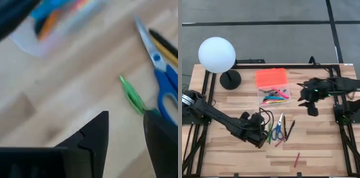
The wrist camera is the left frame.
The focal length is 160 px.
the blue-handled scissors near (173, 86) sideways distance from gripper: Right 76 mm
the green pen near (132, 95) side-to-side offset from the gripper axis: Right 17 mm
camera depth of the green pen near (132, 95): 221 mm
the blue-handled scissors near (173, 86) along-axis offset from the fingertips: 118 mm
